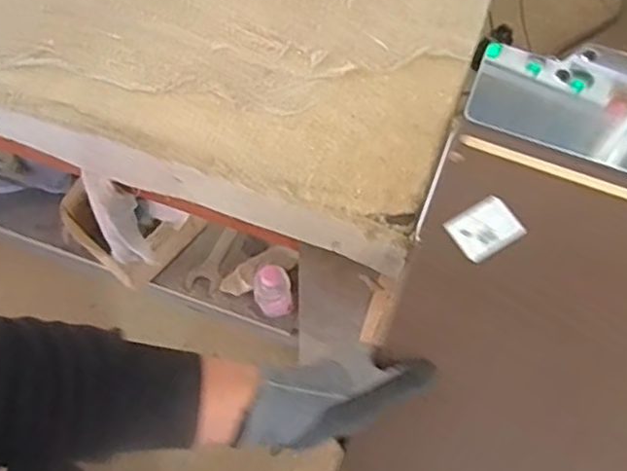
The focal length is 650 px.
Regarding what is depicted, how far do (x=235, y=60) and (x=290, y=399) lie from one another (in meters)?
0.39

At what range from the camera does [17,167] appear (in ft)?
4.24

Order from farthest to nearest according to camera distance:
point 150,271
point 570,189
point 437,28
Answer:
point 150,271
point 437,28
point 570,189

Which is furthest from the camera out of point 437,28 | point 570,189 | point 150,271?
point 150,271

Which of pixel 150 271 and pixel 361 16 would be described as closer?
pixel 361 16

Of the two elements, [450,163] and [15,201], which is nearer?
[450,163]

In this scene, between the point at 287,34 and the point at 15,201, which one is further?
the point at 15,201

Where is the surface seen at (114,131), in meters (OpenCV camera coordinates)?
(-0.208, -0.108, 0.670)

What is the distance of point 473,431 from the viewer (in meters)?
0.66

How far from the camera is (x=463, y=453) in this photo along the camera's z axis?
2.169ft

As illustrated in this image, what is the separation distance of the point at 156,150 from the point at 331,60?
208 millimetres

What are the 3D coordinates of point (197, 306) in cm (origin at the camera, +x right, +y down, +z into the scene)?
(-23.0, 13.9, 128.7)

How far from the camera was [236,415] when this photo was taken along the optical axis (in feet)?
1.56

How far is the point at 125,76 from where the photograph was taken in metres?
0.69

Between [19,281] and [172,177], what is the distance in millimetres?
1120

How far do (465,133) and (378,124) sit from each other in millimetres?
87

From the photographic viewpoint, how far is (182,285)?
1.27m

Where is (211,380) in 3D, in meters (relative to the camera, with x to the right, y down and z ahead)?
(-0.075, 0.105, 0.474)

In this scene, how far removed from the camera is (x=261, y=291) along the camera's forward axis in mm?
1143

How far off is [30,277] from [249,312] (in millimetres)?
704

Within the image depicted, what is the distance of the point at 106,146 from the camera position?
0.69m

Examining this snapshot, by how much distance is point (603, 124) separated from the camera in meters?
1.08

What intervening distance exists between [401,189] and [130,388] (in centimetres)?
32.6
